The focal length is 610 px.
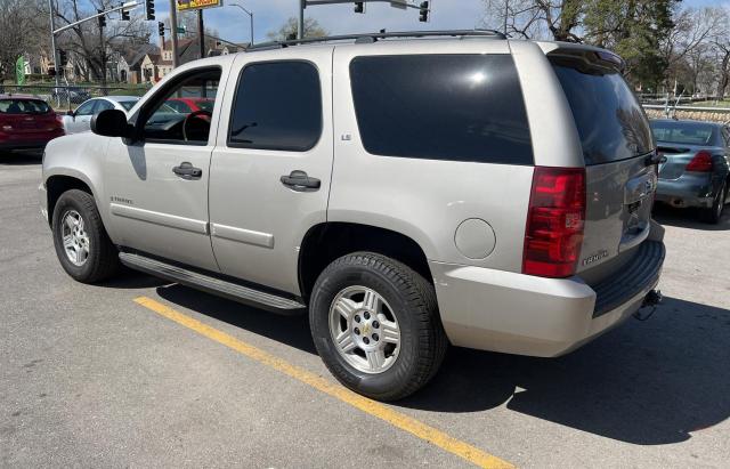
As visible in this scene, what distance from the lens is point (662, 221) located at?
28.7ft

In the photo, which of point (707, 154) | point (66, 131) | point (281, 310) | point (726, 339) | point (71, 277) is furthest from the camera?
point (66, 131)

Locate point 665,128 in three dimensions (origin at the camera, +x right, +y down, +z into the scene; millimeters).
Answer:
(4453, -1572, 9000)

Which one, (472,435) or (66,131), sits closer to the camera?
(472,435)

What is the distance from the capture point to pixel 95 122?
4293mm

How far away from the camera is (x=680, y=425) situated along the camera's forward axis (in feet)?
10.6

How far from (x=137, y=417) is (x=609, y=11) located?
35.1m

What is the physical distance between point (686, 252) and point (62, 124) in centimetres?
1405

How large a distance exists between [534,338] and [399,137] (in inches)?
47.2

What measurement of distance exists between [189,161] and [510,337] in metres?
2.35

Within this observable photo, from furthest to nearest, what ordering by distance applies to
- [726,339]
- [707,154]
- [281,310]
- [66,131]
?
[66,131] → [707,154] → [726,339] → [281,310]

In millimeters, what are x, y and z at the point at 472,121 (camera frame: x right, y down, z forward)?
(520, -545, 2930)

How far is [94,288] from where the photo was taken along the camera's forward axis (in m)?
5.17

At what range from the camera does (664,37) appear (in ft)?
118

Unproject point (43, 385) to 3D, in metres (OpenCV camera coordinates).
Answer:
(-1.84, 0.87, 3.49)

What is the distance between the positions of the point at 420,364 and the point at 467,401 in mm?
490

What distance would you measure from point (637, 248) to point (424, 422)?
1.68 metres

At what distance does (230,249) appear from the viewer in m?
3.88

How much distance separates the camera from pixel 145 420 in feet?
10.3

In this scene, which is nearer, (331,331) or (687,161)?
(331,331)

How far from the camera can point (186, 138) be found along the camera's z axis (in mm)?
4617

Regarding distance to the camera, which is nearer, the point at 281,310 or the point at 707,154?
the point at 281,310

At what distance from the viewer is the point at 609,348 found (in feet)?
13.7
